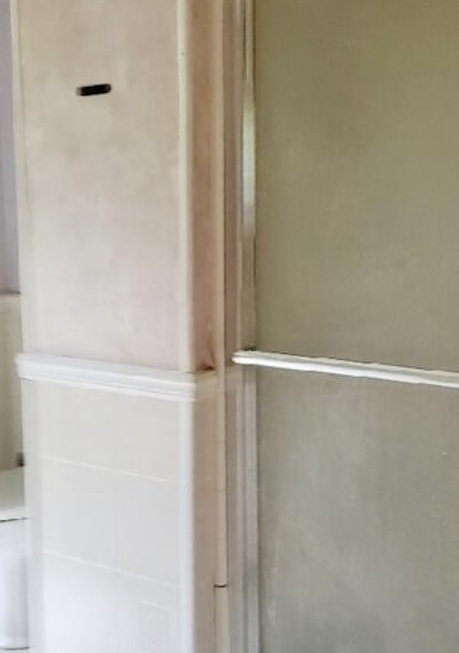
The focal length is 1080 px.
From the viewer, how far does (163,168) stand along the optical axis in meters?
2.33

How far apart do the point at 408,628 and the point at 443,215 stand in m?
0.86

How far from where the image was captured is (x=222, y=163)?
236cm

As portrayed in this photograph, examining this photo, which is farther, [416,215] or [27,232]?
[27,232]

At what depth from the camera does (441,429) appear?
215 cm

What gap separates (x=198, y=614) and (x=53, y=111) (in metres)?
1.20

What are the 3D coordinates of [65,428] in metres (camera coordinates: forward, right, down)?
(2.58, -0.39, 0.24)

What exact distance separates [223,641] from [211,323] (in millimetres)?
742

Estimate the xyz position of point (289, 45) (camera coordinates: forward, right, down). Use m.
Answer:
(2.31, 0.13, -0.59)

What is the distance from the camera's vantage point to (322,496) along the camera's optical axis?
92.1 inches

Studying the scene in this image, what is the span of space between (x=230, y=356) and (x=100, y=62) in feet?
2.33

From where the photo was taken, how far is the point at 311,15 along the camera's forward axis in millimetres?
2269

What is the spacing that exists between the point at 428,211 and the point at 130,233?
67cm

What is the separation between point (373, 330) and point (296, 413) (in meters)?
0.27

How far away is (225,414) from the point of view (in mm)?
2421

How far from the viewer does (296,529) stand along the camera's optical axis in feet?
7.84

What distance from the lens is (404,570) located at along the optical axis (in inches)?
87.5

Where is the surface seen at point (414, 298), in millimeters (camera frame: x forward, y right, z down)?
(2170, 373, -56)

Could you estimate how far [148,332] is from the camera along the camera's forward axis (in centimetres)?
241
